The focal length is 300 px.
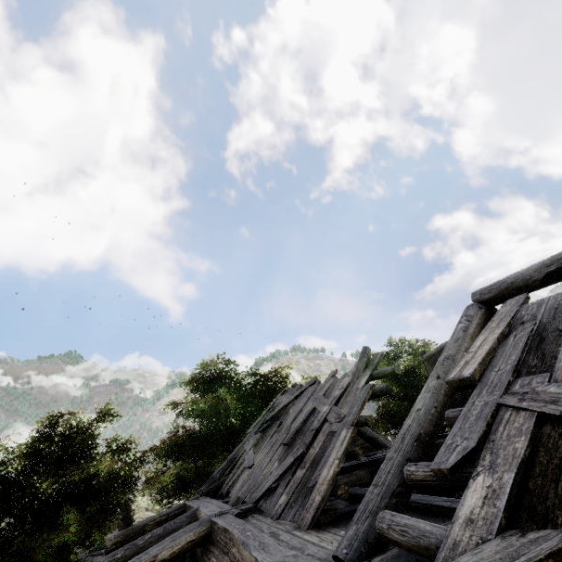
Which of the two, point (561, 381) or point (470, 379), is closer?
point (561, 381)

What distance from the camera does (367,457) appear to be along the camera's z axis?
355 inches

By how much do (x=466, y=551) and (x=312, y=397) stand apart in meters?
7.93

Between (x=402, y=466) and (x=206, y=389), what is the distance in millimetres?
16131

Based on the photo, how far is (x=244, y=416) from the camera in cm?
1741

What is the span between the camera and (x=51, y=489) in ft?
42.8

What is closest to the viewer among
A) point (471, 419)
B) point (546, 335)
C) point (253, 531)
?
point (471, 419)

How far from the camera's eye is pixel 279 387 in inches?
695

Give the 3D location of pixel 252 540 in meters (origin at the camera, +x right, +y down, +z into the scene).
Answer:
(-0.45, 4.14, 4.75)

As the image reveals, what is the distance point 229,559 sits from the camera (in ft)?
17.0

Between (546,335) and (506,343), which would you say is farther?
(506,343)

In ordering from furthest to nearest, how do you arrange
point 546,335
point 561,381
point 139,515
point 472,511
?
point 139,515 → point 546,335 → point 561,381 → point 472,511

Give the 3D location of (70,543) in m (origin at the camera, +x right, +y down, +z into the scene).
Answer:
(-8.78, 10.97, 12.33)

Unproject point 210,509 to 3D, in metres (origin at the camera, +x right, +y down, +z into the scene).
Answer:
(-1.80, 5.81, 7.54)

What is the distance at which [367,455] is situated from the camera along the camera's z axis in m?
9.06

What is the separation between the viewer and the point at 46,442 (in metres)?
14.5

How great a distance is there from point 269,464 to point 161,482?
7974 mm

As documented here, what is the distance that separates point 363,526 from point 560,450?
219 centimetres

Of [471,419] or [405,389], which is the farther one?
[405,389]

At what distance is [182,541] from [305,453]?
9.97ft

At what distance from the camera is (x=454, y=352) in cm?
516

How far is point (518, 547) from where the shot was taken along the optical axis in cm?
175

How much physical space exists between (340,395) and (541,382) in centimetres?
554
